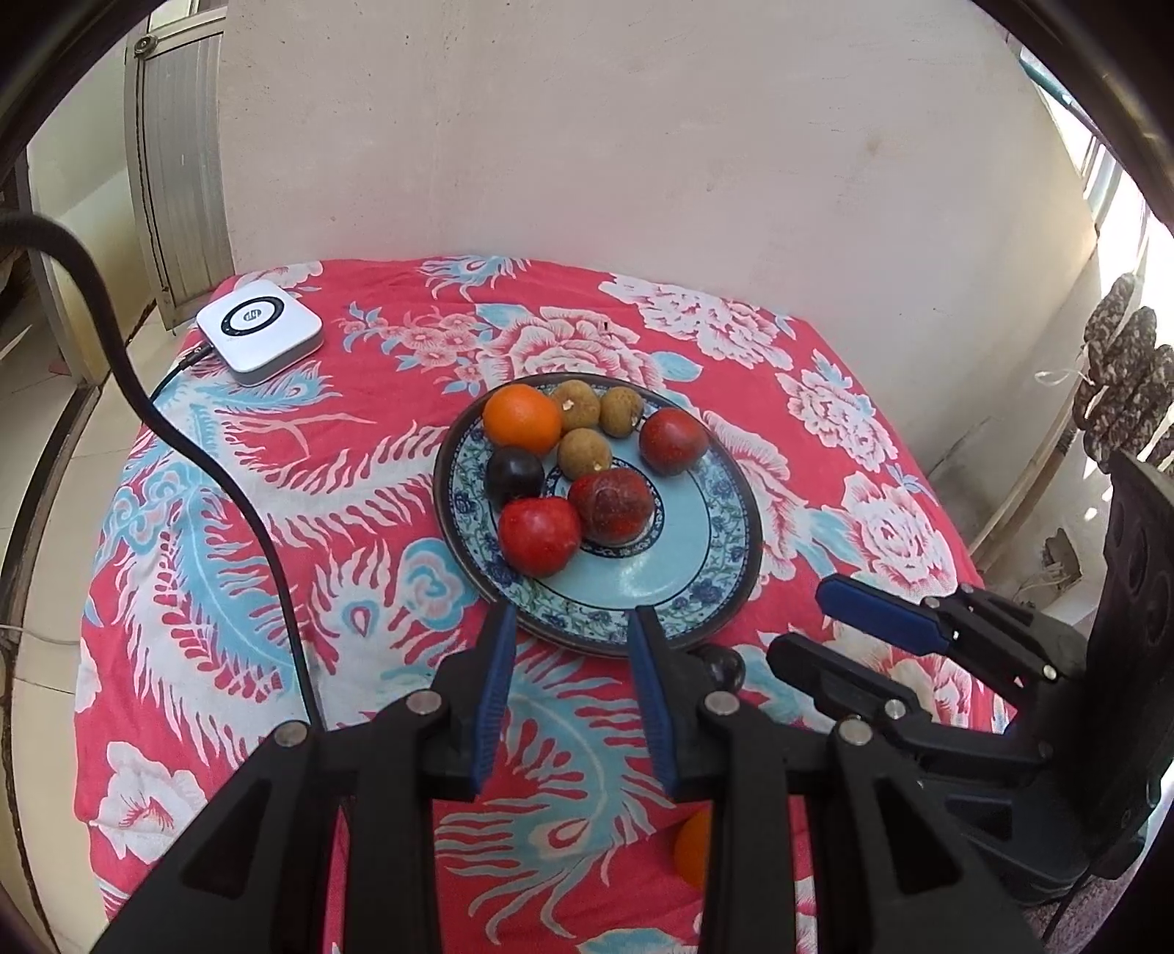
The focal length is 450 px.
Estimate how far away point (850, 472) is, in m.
0.28
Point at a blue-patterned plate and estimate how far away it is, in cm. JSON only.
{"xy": [695, 561], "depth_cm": 19.4}
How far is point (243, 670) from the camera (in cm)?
12.2
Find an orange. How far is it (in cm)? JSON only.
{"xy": [519, 415], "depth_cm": 18.1}
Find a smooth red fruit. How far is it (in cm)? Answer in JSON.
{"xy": [540, 534], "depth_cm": 15.5}
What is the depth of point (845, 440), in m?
0.30
